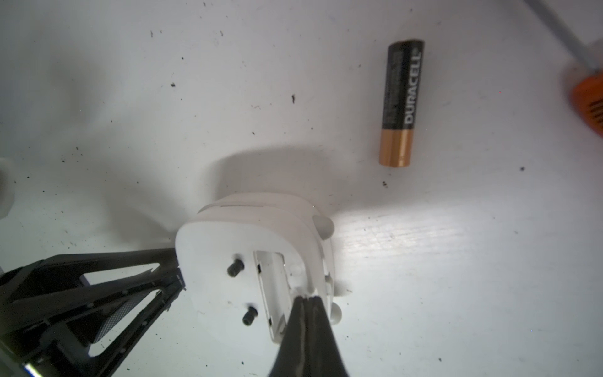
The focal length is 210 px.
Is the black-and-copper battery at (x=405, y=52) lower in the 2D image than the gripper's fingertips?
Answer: No.
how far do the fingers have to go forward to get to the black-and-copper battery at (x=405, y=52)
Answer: 4 cm.
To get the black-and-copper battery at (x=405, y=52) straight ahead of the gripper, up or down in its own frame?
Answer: Up.
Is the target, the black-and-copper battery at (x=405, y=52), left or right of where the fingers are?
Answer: Right.
